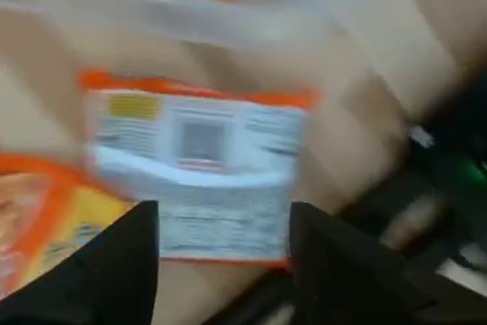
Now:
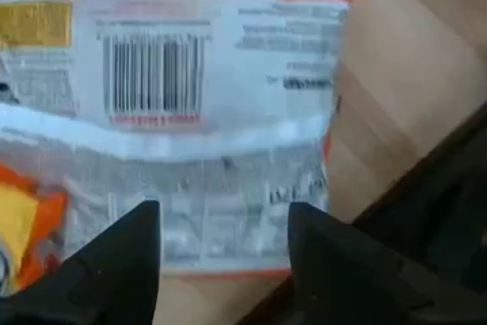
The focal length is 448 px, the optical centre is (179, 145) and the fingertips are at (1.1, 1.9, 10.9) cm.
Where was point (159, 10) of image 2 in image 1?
[206, 105]
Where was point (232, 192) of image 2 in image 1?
[237, 208]
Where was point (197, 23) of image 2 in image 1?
[226, 115]
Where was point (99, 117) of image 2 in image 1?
[167, 160]
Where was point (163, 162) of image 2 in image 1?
[200, 188]
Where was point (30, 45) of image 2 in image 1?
[134, 117]
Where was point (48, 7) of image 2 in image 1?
[146, 98]
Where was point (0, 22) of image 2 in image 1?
[119, 103]
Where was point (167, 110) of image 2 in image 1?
[206, 159]
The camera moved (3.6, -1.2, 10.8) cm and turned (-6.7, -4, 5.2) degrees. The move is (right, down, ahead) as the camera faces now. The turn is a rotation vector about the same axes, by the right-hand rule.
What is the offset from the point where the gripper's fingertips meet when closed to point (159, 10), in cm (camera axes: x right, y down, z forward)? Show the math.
Same point in image 1: (206, 105)
Lens distortion: small
Corrected for the turn = (206, 105) rotated by (6.7, 4, -5.2) degrees = (232, 47)
Parallax in x = 232 − 159 = 73 px
Pixels from centre = 232 − 179 = 53 px
Depth = (focal length × move right − pixels from centre × move ahead) / parallax = (448 × 3.6 − 53 × 10.8) / 73 = (1612.8 − 572.4) / 73 = 1040.4 / 73 = 14.3 cm
Right of the camera = (x − centre x) × depth / focal length = (159 − 179) × 14.3 / 448 = -0.6 cm
Down from the camera = (y − centre y) × depth / focal length = (10 − 145) × 14.3 / 448 = -4.3 cm
From the fingertips = (right, down, depth) − fingertips = (-0.6, -4.3, 14.3) − (1.1, 1.9, 10.9) = (-1.7, -6.2, 3.4) cm
Between the fingers? no
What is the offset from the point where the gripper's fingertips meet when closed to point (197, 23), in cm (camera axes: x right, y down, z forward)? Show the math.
Same point in image 1: (226, 115)
Lens distortion: small
Corrected for the turn = (226, 115) rotated by (6.7, 4, -5.2) degrees = (253, 55)
Parallax in x = 253 − 197 = 56 px
Pixels from centre = 253 − 179 = 74 px
Depth = (focal length × move right − pixels from centre × move ahead) / parallax = (448 × 3.6 − 74 × 10.8) / 56 = (1612.8 − 799.2) / 56 = 813.6 / 56 = 14.5 cm
Right of the camera = (x − centre x) × depth / focal length = (197 − 179) × 14.5 / 448 = 0.6 cm
Down from the camera = (y − centre y) × depth / focal length = (23 − 145) × 14.5 / 448 = -3.9 cm
From the fingertips = (right, down, depth) − fingertips = (0.6, -3.9, 14.5) − (1.1, 1.9, 10.9) = (-0.5, -5.8, 3.6) cm
Between the fingers? no
